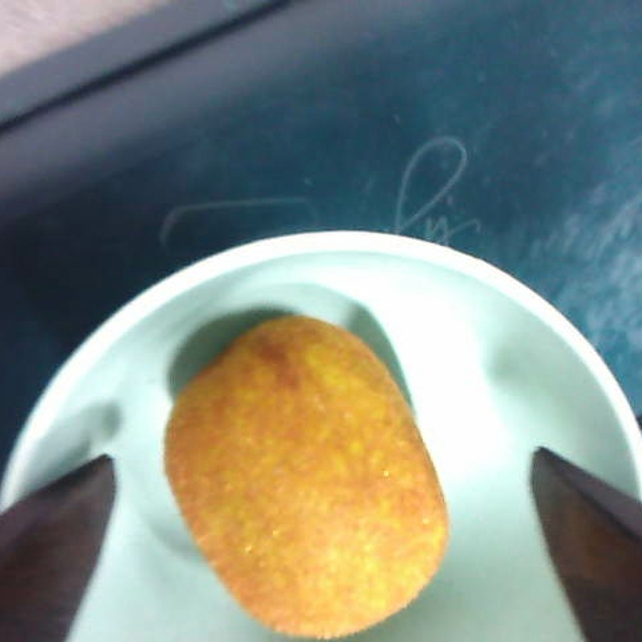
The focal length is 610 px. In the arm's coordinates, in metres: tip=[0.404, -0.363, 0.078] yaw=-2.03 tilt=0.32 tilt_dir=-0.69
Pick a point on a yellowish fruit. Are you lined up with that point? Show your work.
Yellowish fruit: at (304, 474)
Going straight down, the gripper lands at: (330, 467)
Gap right in the image ≈ -0.006 m
Gap up in the image ≈ -0.002 m
Image right, in the arm's axes = (cos(yaw), sin(yaw)) = (cos(-2.03), sin(-2.03)) = (-0.443, -0.896)
Image up, in the arm's axes = (-sin(yaw), cos(yaw)) = (0.896, -0.443)
Move = gap right × image right + gap up × image up = -0.006 × (-0.443, -0.896) + (-0.002) × (0.896, -0.443) = (0.001, 0.006) m
Target = tip + move = (0.404, -0.363) + (0.001, 0.006) = (0.405, -0.357) m
Distance to move = √(0.001² + 0.006²) = 0.006 m
Lined up (within 0.02 m)? 0.006 < 0.02, so yes
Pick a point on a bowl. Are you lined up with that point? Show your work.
Bowl: at (516, 388)
Going straight down, the gripper lands at: (330, 467)
Gap right in the image ≈ 0.048 m
Gap up in the image ≈ 0.011 m
Image right, in the arm's axes = (cos(yaw), sin(yaw)) = (cos(-2.03), sin(-2.03)) = (-0.443, -0.896)
Image up, in the arm's axes = (-sin(yaw), cos(yaw)) = (0.896, -0.443)
Move = gap right × image right + gap up × image up = 0.048 × (-0.443, -0.896) + 0.011 × (0.896, -0.443) = (-0.011, -0.048) m
Target = tip + move = (0.404, -0.363) + (-0.011, -0.048) = (0.393, -0.411) m
Distance to move = √((-0.011)² + (-0.048)²) = 0.049 m
Lined up (within 0.02 m)? 0.049 ≥ 0.02, so no
